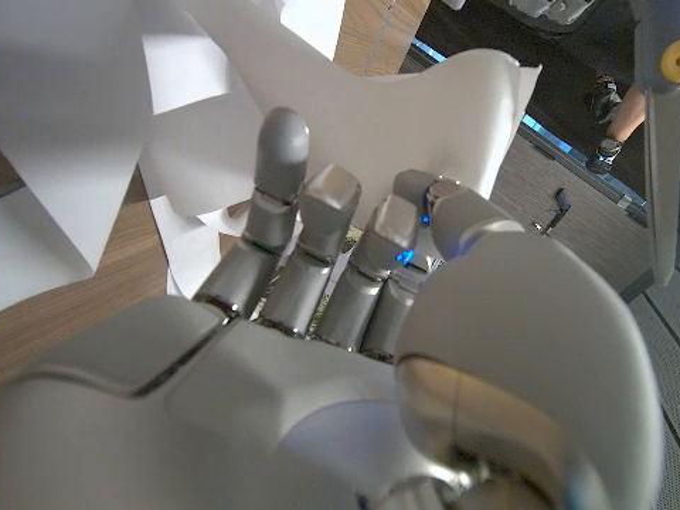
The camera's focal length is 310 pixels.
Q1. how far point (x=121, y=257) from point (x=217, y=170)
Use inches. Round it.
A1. 5 inches

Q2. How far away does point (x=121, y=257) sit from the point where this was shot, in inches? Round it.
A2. 14 inches

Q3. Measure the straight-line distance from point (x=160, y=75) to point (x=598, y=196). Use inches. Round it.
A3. 91 inches

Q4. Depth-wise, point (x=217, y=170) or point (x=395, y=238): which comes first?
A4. Point (x=395, y=238)

